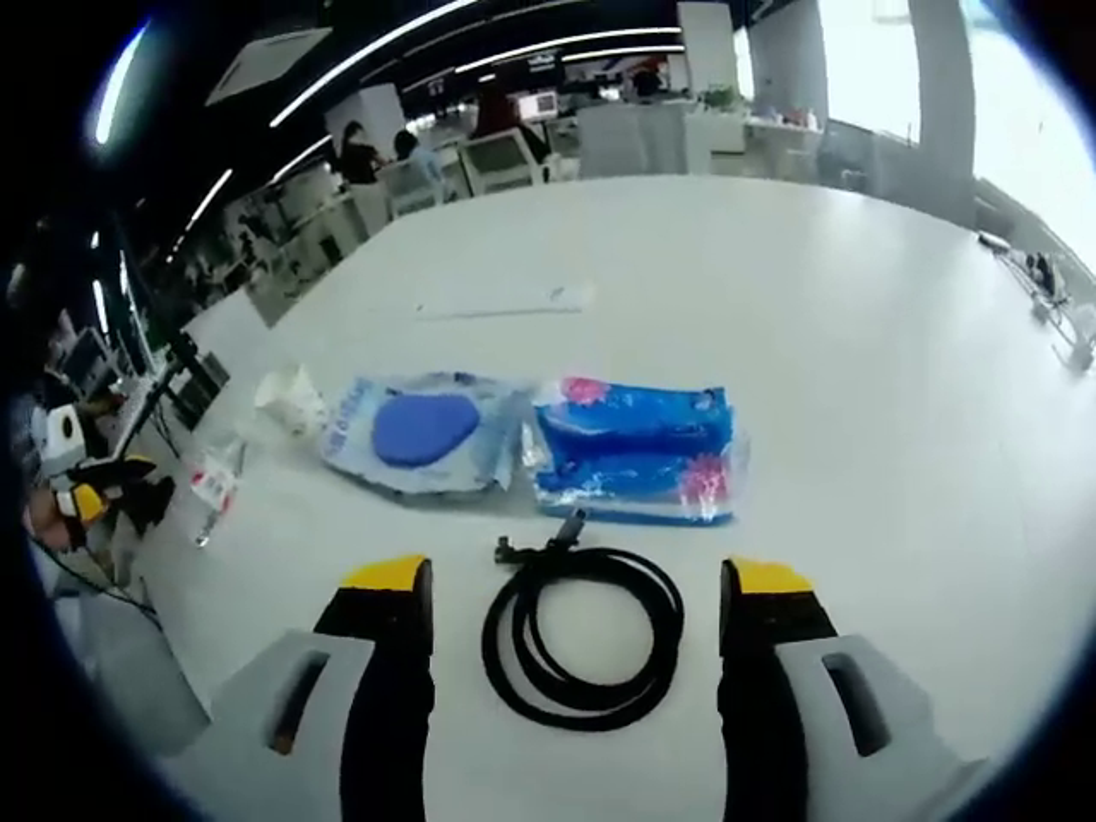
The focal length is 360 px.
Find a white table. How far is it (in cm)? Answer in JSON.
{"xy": [855, 309], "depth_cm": 30.5}
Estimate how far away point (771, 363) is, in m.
0.277
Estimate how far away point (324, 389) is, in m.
0.384
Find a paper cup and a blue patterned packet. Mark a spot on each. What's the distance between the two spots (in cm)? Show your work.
Paper cup: at (291, 398), depth ≈ 25.9 cm
Blue patterned packet: at (637, 451), depth ≈ 22.4 cm
Gap across the image ≈ 29.7 cm
Depth gap = 25.9 − 22.4 = 3.5 cm
Straight-line distance = √(gap across the image² + depth gap²) = √(29.7² + 3.5²) = 29.9 cm
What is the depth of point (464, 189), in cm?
297.2
